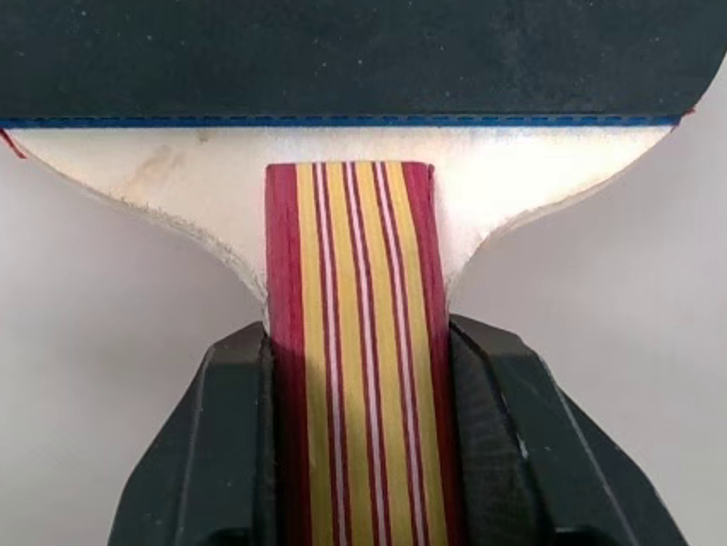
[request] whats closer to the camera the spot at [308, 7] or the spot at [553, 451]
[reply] the spot at [553, 451]
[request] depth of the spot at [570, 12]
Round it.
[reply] 0.12 m
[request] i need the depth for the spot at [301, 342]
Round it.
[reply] 0.08 m
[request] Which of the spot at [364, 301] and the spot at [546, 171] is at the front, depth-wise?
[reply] the spot at [364, 301]
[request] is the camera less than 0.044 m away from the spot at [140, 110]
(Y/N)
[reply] N
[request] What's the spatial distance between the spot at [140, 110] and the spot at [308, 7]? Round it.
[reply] 0.03 m
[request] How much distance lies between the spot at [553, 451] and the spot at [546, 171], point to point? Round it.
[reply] 0.06 m
